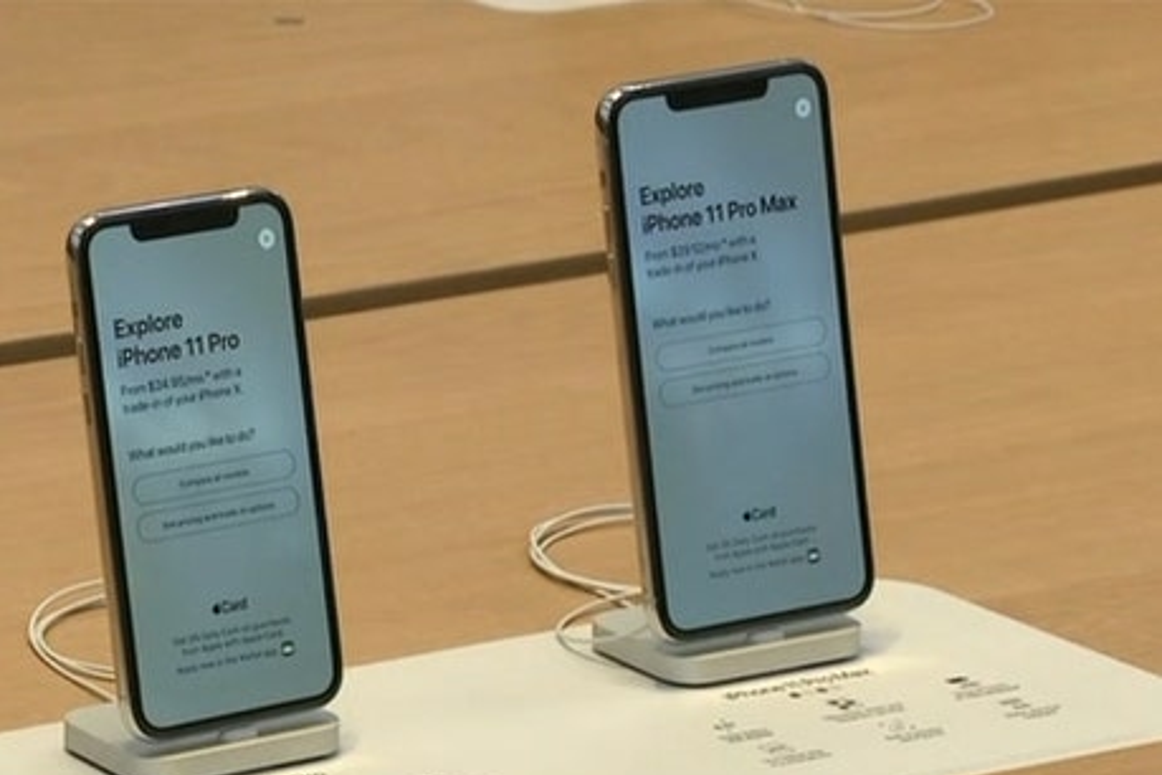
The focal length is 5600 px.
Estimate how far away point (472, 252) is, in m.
1.952
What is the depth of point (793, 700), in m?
1.512
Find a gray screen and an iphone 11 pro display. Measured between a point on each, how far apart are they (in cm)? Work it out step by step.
Gray screen: at (743, 355), depth ≈ 151.6 cm
Iphone 11 pro display: at (206, 459), depth ≈ 145.3 cm
Difference in the image plane ≈ 14.8 cm
Depth difference = 151.6 - 145.3 = 6.3 cm
Total distance = √(difference in the image plane² + depth difference²) = √(14.8² + 6.3²) = 16.1 cm
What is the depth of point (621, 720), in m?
1.497
